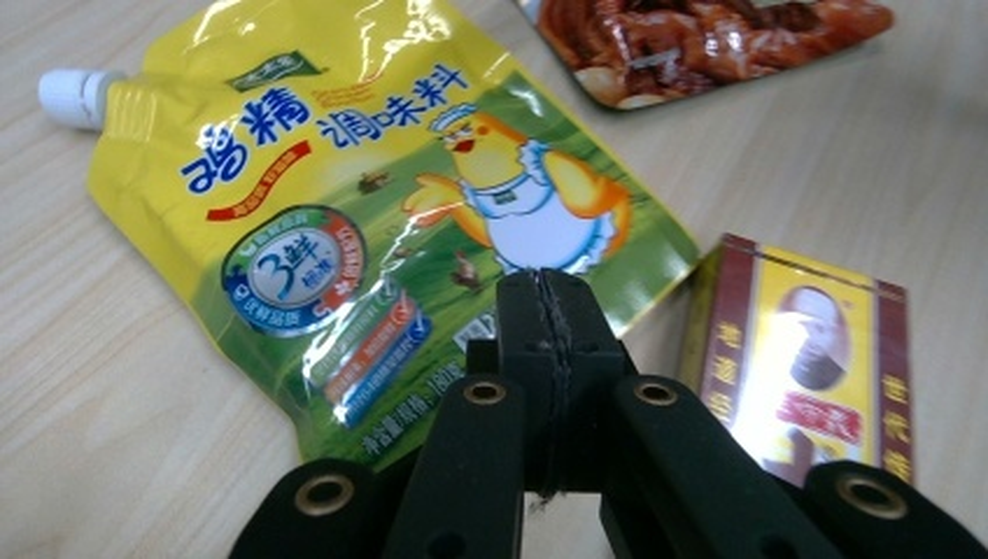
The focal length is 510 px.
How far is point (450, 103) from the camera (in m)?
0.183
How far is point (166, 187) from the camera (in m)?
0.162
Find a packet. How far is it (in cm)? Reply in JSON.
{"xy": [343, 168], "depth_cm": 16.1}
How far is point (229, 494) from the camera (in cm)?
14.0
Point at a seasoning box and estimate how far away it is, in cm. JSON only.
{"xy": [798, 334], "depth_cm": 14.5}
